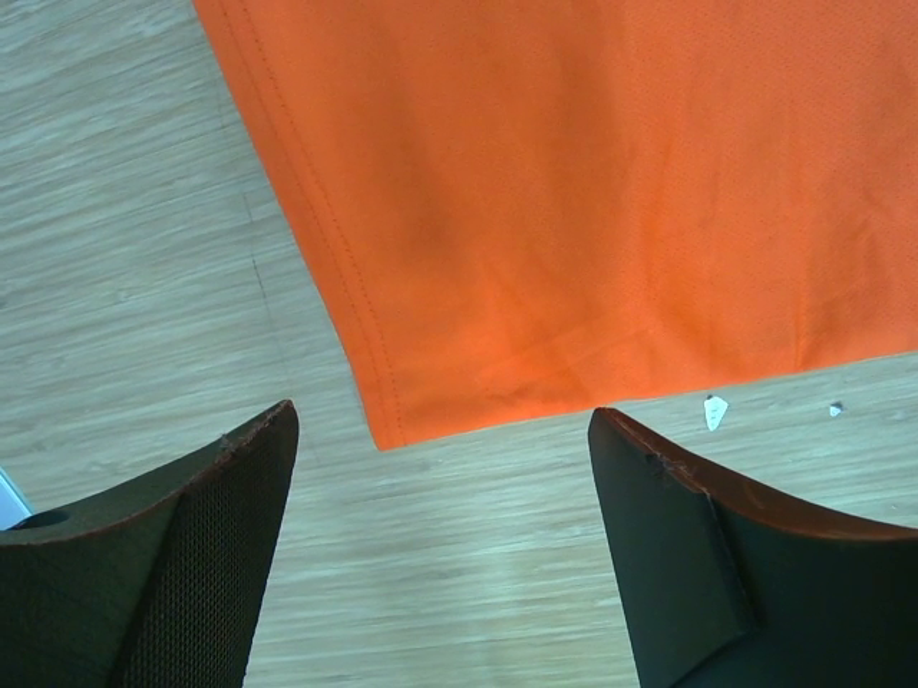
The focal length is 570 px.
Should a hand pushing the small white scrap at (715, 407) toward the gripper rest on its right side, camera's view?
yes
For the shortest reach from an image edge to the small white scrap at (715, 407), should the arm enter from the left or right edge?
right
